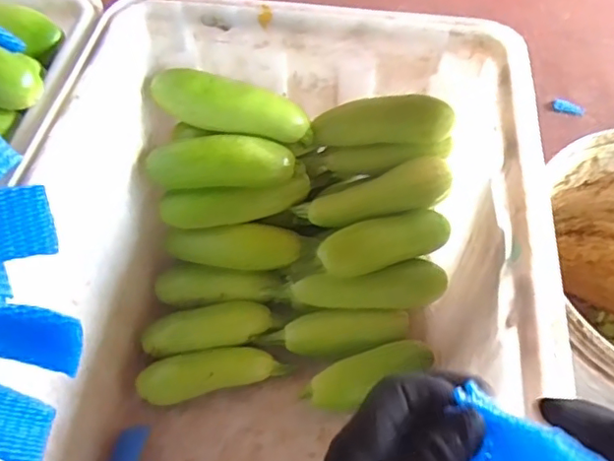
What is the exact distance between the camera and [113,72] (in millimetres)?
680

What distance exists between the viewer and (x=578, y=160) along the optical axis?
2.126 ft

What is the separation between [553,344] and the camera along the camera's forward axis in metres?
0.451

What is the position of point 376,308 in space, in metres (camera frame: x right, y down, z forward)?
(0.096, 0.108, 0.798)

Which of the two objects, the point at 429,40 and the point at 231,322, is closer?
the point at 429,40

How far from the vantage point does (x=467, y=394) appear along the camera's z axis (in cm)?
28.5

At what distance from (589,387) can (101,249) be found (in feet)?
1.774

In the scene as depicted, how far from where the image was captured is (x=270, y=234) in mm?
816

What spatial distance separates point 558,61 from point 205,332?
2.945ft

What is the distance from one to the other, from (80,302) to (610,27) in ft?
3.980

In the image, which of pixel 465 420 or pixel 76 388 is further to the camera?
pixel 76 388

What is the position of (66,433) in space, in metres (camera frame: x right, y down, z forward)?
(-0.263, 0.223, 0.635)

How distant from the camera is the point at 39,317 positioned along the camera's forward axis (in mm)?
426

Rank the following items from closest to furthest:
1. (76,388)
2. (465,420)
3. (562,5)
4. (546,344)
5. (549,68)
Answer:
(465,420), (546,344), (76,388), (549,68), (562,5)

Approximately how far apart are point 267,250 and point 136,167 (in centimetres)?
21.0

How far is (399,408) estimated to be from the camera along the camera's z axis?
28.8 cm

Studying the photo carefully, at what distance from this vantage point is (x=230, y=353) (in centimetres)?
76.9

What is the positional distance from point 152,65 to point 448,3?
2.516ft

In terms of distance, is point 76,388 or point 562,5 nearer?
point 76,388

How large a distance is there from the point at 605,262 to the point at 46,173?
2.365ft

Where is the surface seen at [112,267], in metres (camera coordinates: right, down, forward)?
(-0.241, 0.046, 0.720)

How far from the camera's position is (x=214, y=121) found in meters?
0.720

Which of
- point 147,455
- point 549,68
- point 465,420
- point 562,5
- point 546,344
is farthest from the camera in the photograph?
point 562,5
